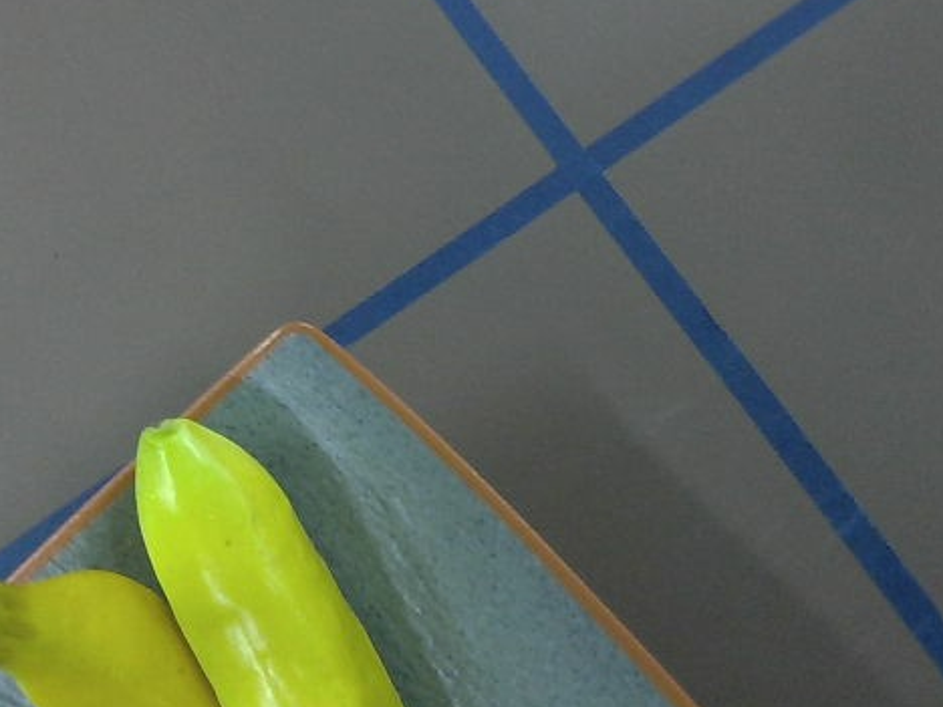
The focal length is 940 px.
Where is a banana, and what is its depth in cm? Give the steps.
Pixel: (289, 661)
Opposite edges: (211, 680), (352, 610)
Apparent size = √((352 - 211)² + (680 - 610)²) = 157 px
Physical size ≈ 3.6 cm
Depth = focal length × physical size / apparent size = 940 × 3.6 / 157 = 21.6 cm
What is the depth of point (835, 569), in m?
0.280
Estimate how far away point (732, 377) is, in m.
0.295
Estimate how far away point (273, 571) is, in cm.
22.2
